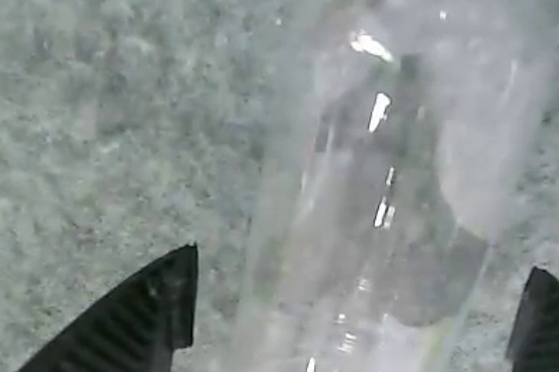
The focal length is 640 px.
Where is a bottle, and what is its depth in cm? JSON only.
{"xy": [418, 53], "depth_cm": 12.4}
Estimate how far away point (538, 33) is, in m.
0.122
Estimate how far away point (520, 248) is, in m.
0.143
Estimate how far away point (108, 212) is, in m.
0.143
